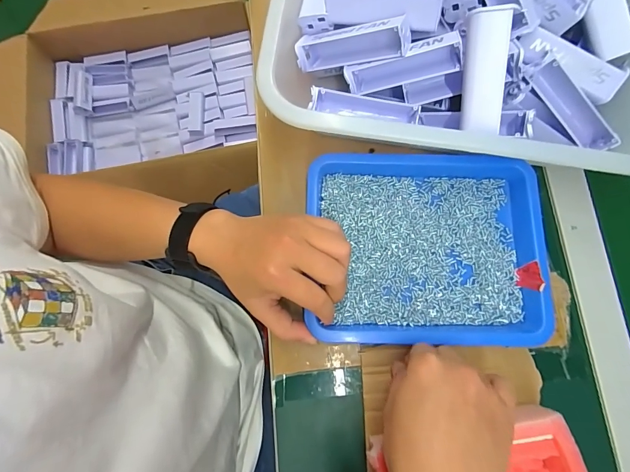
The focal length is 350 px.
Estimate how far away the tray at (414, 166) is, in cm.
33.4
